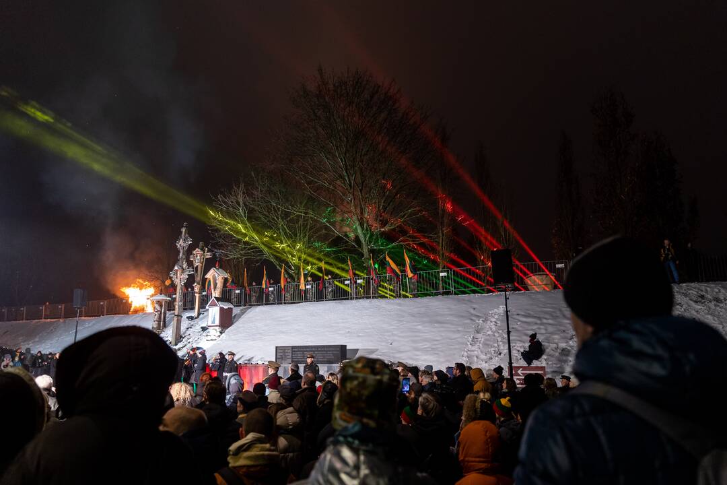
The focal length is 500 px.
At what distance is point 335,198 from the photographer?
3269cm

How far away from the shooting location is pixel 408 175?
3159 centimetres

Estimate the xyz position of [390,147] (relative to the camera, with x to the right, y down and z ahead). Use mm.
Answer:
(1730, -6002, 31547)

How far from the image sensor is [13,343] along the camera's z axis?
31688 millimetres

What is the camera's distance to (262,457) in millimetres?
3285

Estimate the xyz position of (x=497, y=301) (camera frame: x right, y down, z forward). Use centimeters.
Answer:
(584, 258, 2173)

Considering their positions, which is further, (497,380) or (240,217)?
(240,217)

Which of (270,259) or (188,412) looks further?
(270,259)

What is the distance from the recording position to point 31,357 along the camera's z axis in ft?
74.9

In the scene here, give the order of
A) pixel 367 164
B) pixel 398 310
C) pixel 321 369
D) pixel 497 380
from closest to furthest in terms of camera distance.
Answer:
pixel 497 380, pixel 321 369, pixel 398 310, pixel 367 164

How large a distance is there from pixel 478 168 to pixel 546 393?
88.7 feet

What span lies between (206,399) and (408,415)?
234cm

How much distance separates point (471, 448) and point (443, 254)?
2651 cm

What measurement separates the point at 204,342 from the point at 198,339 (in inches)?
36.1

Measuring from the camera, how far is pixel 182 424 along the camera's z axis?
3.40 metres

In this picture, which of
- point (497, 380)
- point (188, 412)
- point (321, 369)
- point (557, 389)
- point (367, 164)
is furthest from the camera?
point (367, 164)

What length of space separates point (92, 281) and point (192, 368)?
44.0 metres

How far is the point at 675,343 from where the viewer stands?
1.39m

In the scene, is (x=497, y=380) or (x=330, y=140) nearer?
(x=497, y=380)

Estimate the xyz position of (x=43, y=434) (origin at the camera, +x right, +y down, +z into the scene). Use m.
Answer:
(-1.24, 0.75, 1.93)

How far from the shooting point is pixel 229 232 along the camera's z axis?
33.8 m

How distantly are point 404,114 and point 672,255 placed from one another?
58.7 feet

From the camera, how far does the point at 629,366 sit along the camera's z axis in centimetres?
139
